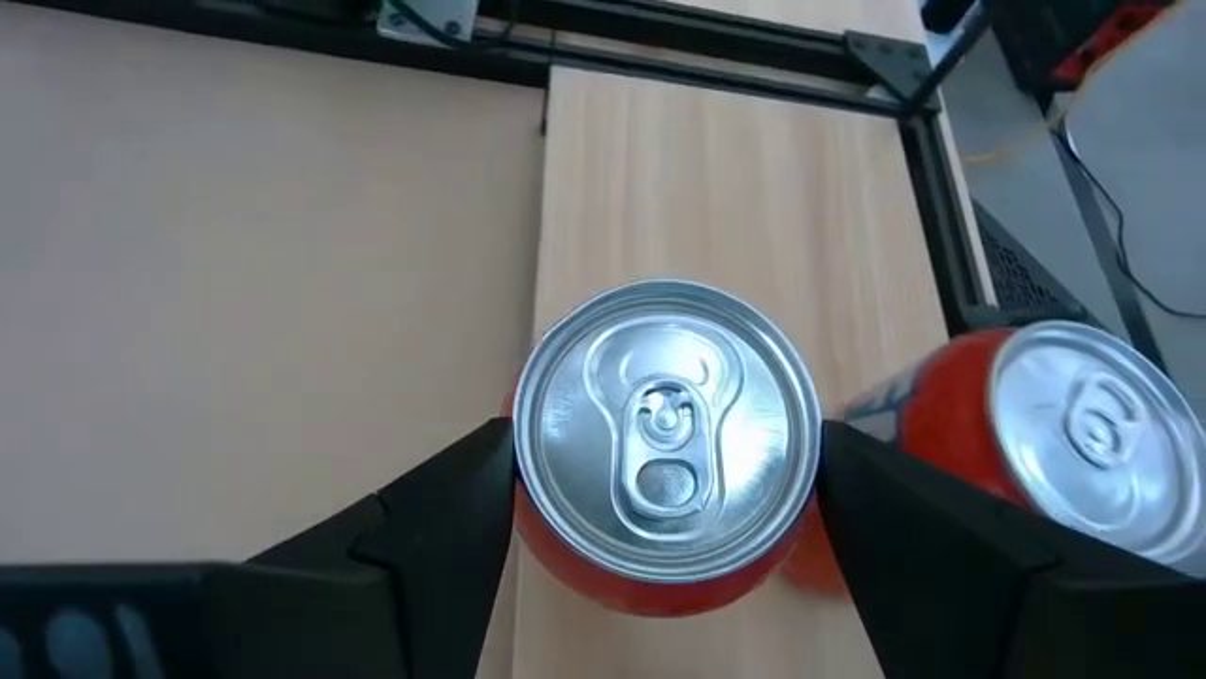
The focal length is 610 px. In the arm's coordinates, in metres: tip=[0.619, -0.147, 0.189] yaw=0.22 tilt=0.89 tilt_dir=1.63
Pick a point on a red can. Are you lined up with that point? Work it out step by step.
Red can: at (664, 453)
Going straight down, the gripper lands at: (672, 447)
Error right in the image ≈ -0.004 m
Error up in the image ≈ -0.003 m
Image right, in the arm's axes = (cos(yaw), sin(yaw)) = (cos(0.22), sin(0.22)) = (0.976, 0.218)
Image up, in the arm's axes = (-sin(yaw), cos(yaw)) = (-0.218, 0.976)
Move = error right · image right + error up · image up = -0.004 · (0.976, 0.218) + (-0.003) · (-0.218, 0.976) = (-0.003, -0.004) m
Goal = tip + move = (0.619, -0.147) + (-0.003, -0.004) = (0.616, -0.151) m
Length of the move = √((-0.003)² + (-0.004)²) = 0.005 m
Lined up (within 0.02 m)? 0.005 < 0.02, so yes
